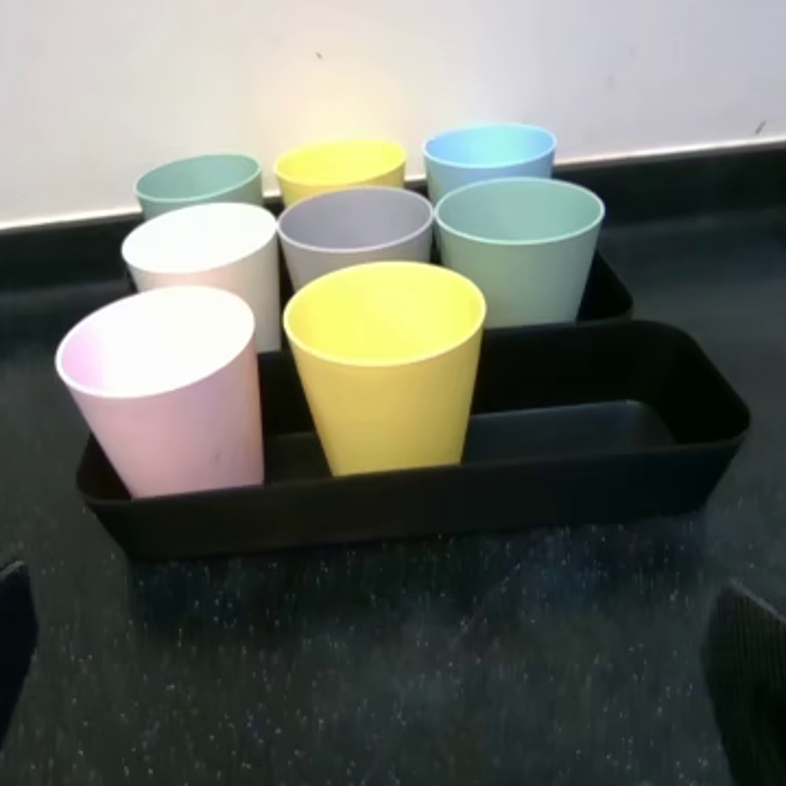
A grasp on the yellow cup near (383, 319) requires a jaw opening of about 0.063 metres.
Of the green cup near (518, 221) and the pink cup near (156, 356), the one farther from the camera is the green cup.
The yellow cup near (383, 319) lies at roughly 0.299 metres from the camera.
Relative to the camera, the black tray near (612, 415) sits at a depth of 0.334 metres.
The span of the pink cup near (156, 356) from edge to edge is 0.065 metres.
